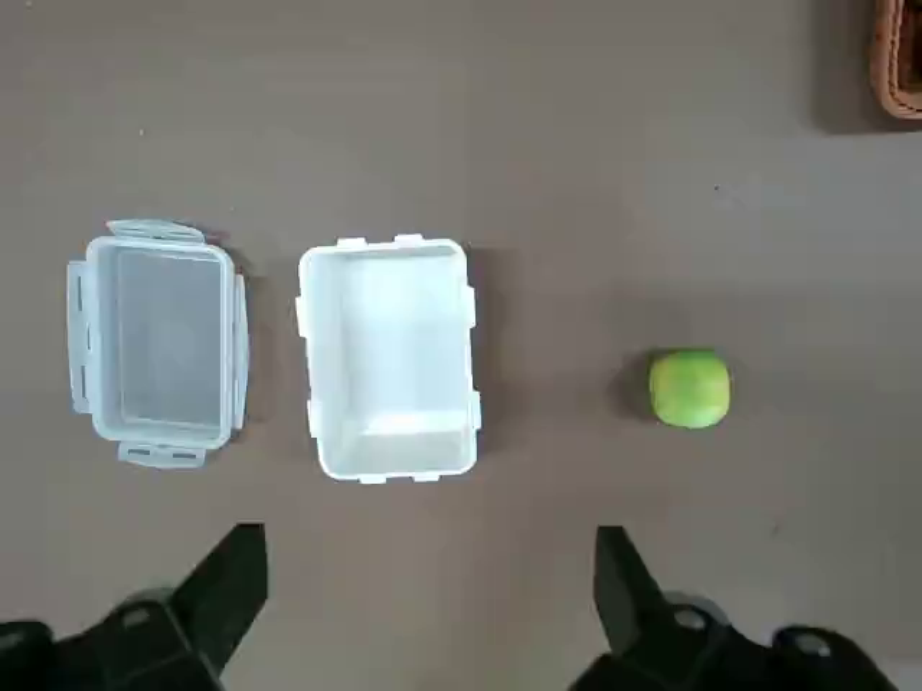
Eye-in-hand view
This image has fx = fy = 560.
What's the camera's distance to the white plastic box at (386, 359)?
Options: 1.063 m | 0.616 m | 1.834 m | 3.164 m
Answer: 0.616 m
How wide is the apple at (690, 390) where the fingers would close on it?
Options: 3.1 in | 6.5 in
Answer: 3.1 in
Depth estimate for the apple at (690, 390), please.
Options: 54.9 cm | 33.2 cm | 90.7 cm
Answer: 54.9 cm
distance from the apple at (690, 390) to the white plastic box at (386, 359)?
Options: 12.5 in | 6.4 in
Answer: 12.5 in
